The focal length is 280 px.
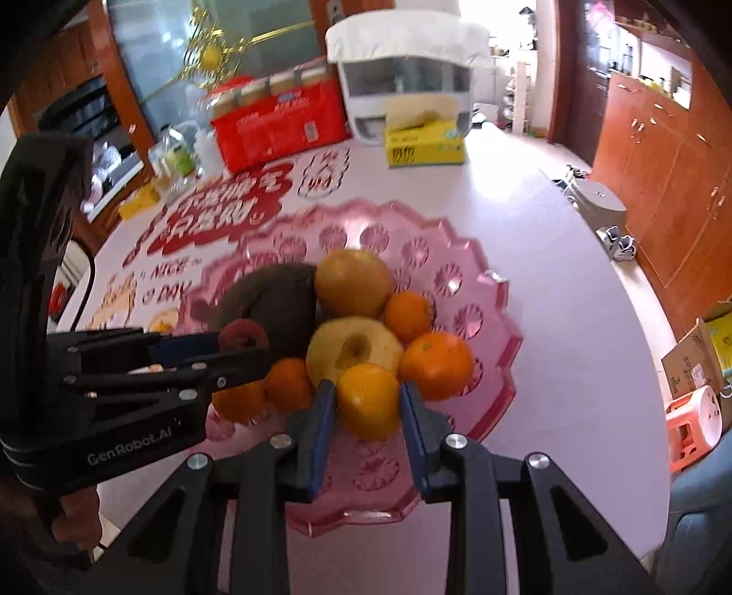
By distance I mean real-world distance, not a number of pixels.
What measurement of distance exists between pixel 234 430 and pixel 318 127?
1.932 feet

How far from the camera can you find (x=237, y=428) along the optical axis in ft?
0.601

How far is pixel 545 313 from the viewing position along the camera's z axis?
0.239 meters

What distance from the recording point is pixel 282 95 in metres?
0.428

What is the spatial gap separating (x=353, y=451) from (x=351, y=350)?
7.0cm

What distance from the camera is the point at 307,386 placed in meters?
0.190

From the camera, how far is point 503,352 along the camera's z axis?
0.157 m

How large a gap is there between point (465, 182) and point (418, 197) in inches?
3.49

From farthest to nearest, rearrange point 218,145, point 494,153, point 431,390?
point 218,145
point 494,153
point 431,390

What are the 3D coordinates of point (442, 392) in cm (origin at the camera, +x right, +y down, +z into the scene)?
(4.4, 4.5, 15.4)

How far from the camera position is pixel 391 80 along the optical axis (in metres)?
0.385

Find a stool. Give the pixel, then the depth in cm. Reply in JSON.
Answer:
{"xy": [594, 201], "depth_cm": 82.3}

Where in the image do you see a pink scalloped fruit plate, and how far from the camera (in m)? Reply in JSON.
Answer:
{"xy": [484, 293], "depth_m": 0.191}

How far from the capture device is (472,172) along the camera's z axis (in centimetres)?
39.9

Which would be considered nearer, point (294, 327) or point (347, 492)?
point (347, 492)

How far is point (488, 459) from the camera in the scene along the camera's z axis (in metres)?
0.068

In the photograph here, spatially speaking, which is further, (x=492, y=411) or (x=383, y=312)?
(x=383, y=312)

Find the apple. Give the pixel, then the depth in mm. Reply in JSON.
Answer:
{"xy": [352, 347], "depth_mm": 182}

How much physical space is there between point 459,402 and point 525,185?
1.283ft

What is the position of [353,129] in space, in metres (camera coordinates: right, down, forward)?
(-0.026, -0.374, 0.475)
